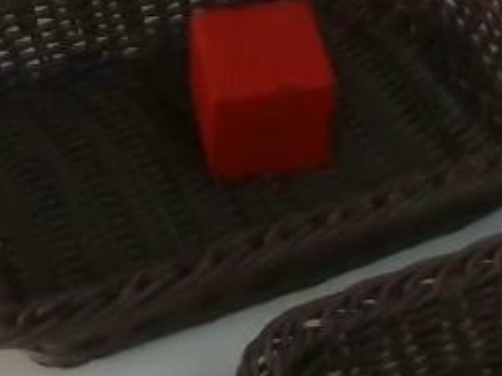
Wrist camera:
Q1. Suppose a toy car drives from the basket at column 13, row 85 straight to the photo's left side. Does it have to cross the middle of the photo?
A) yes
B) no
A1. B

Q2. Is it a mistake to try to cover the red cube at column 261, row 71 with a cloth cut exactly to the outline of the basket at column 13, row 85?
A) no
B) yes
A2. A

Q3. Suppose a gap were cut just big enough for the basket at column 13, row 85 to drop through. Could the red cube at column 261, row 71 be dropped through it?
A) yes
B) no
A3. A

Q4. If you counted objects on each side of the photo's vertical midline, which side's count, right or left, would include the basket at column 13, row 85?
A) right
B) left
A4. B

